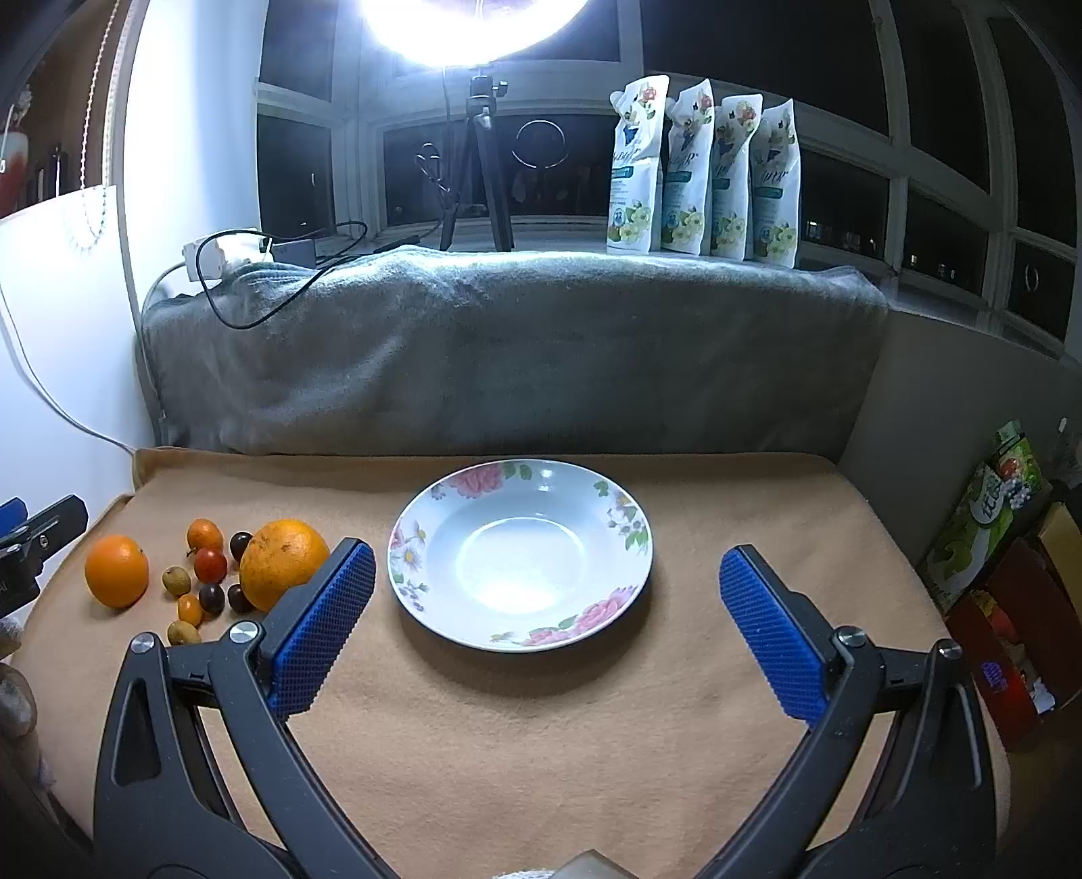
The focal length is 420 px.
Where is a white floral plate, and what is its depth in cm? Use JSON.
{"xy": [508, 556], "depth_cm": 28.9}
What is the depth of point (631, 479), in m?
0.352
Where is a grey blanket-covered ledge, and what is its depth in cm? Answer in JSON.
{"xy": [414, 349], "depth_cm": 31.6}
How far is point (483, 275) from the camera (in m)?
0.304
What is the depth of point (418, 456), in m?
0.366
